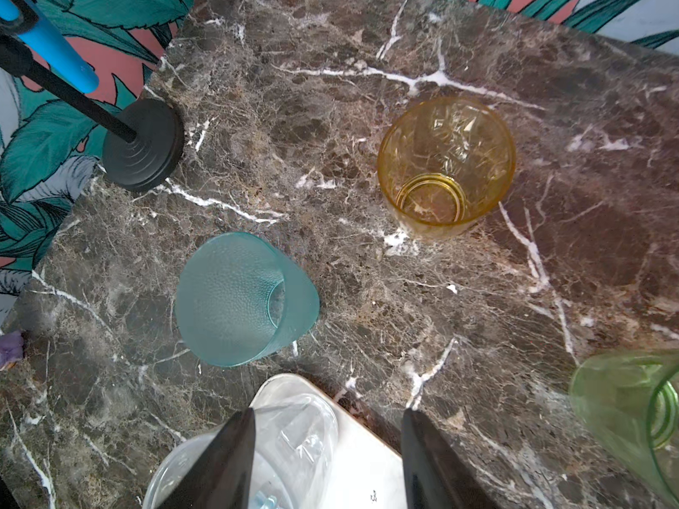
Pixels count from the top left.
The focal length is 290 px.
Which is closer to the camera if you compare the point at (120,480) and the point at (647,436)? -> The point at (647,436).
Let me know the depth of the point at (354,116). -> 0.31 meters.
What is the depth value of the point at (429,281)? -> 0.26 meters.
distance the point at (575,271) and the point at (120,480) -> 0.48 meters.
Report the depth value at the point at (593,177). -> 0.26 meters.
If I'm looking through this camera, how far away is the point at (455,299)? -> 0.26 meters.
